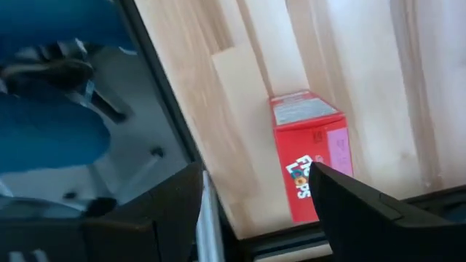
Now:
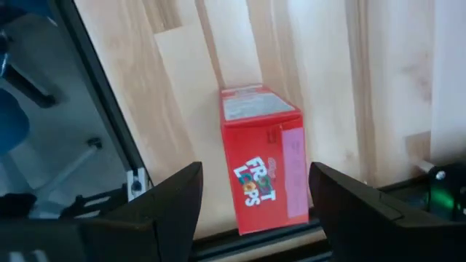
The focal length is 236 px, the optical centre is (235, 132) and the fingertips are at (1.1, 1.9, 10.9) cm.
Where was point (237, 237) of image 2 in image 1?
[295, 234]
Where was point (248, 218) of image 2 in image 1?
[301, 209]
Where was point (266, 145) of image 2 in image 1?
[313, 144]
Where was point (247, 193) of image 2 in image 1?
[298, 187]
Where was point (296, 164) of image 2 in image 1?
[342, 161]
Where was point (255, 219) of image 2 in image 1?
[308, 210]
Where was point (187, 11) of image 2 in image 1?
[238, 33]
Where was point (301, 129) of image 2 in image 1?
[344, 130]
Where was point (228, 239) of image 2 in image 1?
[287, 236]
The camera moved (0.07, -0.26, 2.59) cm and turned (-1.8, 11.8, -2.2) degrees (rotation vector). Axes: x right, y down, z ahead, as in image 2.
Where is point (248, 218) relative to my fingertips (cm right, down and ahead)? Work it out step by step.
Match in image 1: (301, 209)
Lens distortion: small
Without the rotation = (301, 209) rotated by (1.8, -11.8, 2.2) degrees = (248, 200)
Parallax in y = 200 - 218 = -18 px
Pixels from centre = 200 - 132 = 68 px
Depth = (focal length * move down - pixels from centre * move ahead) / parallax = (236 * (-0.26) - 68 * 2.59) / (-18) = (-61.36 - 176.12) / (-18) = -237.48 / (-18) = 13.2 cm
Right of the camera = (x - centre x) * depth / focal length = (248 - 235) * 13.2 / 236 = 0.7 cm
Down from the camera = (y - centre y) * depth / focal length = (218 - 132) * 13.2 / 236 = 4.8 cm
Offset = (right, down, depth) - fingertips = (0.7, 4.8, 13.2) - (1.1, 1.9, 10.9) = (-0.4, 2.9, 2.3) cm
Between the fingers? no
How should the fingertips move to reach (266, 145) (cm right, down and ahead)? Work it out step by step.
Match in image 1: (313, 144)
Lens distortion: small
Without the rotation = (313, 144) rotated by (1.8, -11.8, 2.2) degrees = (261, 138)
Parallax in y = 138 - 145 = -7 px, too small to triangulate
Depth by eye ~ 12.1 cm
Right of the camera = (x - centre x) * depth / focal length = (266 - 235) * 12.1 / 236 = 1.6 cm
Down from the camera = (y - centre y) * depth / focal length = (145 - 132) * 12.1 / 236 = 0.7 cm
Offset = (right, down, depth) - fingertips = (1.6, 0.7, 12.1) - (1.1, 1.9, 10.9) = (0.5, -1.2, 1.2) cm
Between the fingers? no
